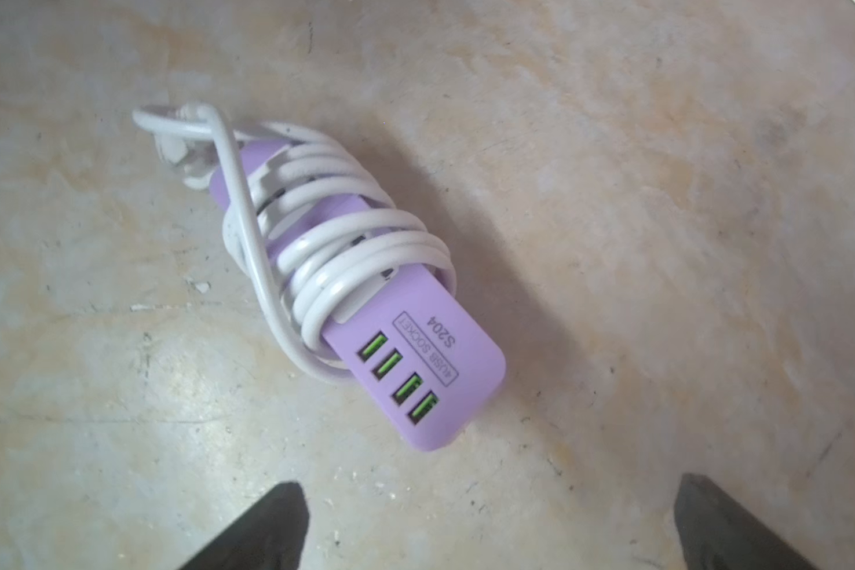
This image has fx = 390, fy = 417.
Along the tool's pointing axis, how far past the tip is the lavender power strip? Reply in plain English. -> The lavender power strip lies ahead of the gripper tips, along the gripper axis, by 6.4 cm.
State the lateral offset of the lavender power strip with respect to the gripper tips. Reply in plain English. -> The side-to-side move that centers the gripper on the lavender power strip is 2.8 cm left.
